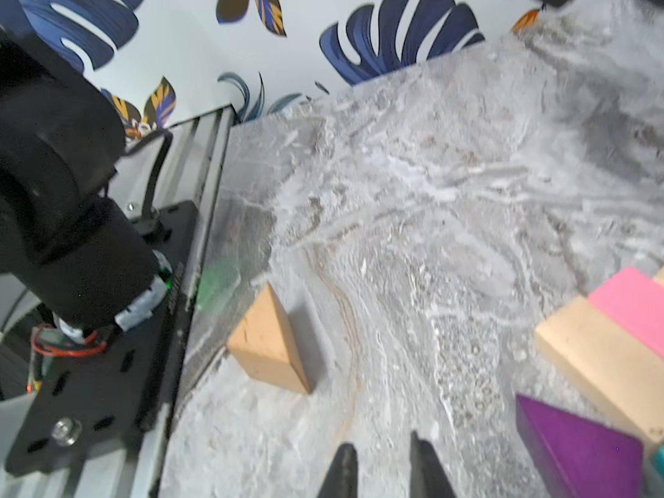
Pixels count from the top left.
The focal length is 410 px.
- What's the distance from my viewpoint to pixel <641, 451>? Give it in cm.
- 12.2 cm.
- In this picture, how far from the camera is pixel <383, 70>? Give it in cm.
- That's 52.4 cm.
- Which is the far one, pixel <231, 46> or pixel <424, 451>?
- Pixel <231, 46>, it's more distant.
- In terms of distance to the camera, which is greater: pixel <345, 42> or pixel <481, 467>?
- The more distant is pixel <345, 42>.
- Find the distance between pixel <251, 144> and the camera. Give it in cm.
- Roughly 44.5 cm.
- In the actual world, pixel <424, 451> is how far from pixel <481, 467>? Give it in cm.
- That's roughly 9.2 cm.
